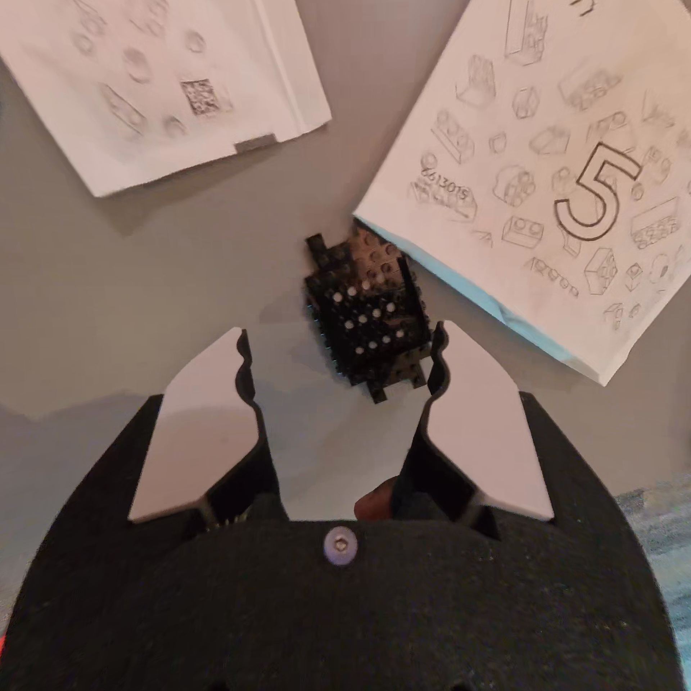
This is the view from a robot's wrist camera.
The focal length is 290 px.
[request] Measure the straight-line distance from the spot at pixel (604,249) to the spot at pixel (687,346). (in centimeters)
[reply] ~11.1 cm
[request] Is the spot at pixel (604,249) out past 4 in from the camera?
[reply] yep
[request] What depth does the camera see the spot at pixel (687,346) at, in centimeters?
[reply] ~17.4 cm
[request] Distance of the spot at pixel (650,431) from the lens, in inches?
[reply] ~7.6 in
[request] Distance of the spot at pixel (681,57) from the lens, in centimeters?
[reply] ~12.6 cm
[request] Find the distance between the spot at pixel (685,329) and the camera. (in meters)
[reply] ~0.170 m
